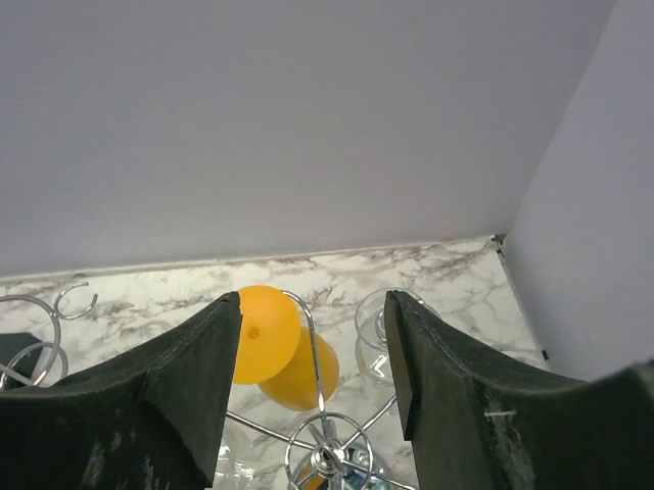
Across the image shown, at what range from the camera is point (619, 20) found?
44.8 centimetres

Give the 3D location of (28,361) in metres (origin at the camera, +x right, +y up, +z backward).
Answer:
(-0.479, -0.181, -0.628)

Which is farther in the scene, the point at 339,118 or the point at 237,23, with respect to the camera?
the point at 339,118

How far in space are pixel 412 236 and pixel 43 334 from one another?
67.7cm

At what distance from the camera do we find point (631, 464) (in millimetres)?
33

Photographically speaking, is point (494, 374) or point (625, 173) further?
point (625, 173)

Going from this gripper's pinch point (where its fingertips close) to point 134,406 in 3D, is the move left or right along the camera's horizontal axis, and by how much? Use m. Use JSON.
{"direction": "left", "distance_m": 0.028}

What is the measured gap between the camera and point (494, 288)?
701 millimetres

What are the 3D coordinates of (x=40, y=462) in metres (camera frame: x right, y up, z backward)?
(-0.038, -0.028, -0.052)

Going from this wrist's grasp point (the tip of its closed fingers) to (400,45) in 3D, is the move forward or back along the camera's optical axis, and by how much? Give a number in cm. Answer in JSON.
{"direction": "forward", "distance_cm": 32.2}

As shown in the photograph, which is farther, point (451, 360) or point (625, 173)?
point (625, 173)

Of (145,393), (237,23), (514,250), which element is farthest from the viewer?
(514,250)

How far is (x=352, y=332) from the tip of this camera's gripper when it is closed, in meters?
0.528

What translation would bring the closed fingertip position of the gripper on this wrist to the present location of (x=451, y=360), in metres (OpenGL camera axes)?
(0.031, -0.004, 0.067)

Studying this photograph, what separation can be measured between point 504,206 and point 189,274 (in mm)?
589

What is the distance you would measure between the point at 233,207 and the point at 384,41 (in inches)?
13.75

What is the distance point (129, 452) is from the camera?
0.218ft

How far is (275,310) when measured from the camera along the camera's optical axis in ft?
1.000

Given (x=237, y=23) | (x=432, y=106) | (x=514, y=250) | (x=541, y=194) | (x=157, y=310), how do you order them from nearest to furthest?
(x=237, y=23) < (x=432, y=106) < (x=541, y=194) < (x=157, y=310) < (x=514, y=250)

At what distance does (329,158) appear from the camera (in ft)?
1.969

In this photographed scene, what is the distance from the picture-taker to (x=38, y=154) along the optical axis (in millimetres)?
554

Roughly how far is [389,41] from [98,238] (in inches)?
22.81

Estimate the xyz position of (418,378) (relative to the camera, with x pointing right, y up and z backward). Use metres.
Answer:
(0.022, -0.032, -0.097)

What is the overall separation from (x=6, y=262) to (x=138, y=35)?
55.6cm

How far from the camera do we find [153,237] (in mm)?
713

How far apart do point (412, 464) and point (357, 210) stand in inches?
15.60

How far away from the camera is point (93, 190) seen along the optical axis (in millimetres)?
615
